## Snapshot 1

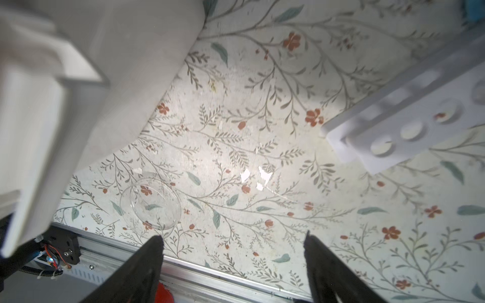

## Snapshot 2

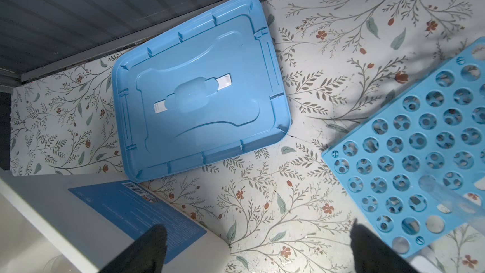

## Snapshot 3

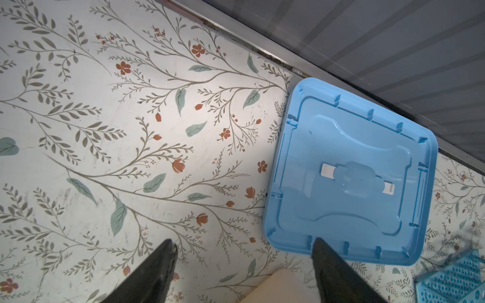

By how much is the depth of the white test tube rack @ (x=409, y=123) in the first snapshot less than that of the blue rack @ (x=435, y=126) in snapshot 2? 0.072 m.
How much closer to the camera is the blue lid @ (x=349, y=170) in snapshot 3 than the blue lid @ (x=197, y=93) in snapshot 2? 0.053 m.
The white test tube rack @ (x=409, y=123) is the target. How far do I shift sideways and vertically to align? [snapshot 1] Right: 0.134 m, up: 0.045 m.
